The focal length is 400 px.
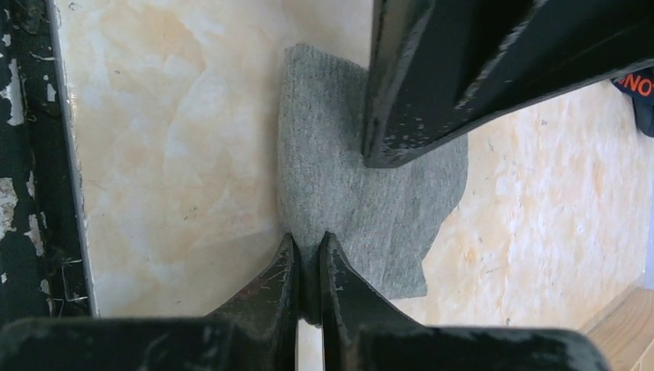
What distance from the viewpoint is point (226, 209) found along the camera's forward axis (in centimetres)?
14.0

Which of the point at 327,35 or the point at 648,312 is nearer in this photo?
the point at 327,35

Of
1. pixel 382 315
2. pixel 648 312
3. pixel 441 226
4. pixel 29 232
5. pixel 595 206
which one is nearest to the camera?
pixel 382 315

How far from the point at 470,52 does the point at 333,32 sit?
0.275 feet

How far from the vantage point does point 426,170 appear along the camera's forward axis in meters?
0.191

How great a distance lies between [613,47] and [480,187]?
0.166 meters

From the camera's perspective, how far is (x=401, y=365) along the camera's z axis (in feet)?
0.102

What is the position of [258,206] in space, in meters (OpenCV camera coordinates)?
(-0.026, 0.008, 0.148)

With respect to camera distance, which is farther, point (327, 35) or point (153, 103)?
point (327, 35)

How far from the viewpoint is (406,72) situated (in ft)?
0.300

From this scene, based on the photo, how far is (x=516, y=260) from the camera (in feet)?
0.975

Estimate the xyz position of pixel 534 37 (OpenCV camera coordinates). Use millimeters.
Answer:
(47, -33, 88)

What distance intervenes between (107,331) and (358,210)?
12.5 centimetres

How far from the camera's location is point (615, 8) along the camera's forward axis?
3.34 inches

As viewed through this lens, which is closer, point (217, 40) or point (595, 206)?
point (217, 40)

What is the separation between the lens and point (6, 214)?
0.099 metres

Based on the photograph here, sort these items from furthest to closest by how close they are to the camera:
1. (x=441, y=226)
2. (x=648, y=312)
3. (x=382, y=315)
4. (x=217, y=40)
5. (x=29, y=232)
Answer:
(x=648, y=312) > (x=441, y=226) > (x=217, y=40) > (x=29, y=232) > (x=382, y=315)

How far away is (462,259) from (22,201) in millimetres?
224

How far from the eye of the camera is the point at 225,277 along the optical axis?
0.142 metres

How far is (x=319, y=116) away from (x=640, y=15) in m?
0.092

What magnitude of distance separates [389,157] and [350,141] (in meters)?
0.024

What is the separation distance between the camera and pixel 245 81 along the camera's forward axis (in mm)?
140

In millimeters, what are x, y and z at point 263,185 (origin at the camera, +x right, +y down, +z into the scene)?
(-24, 0, 149)
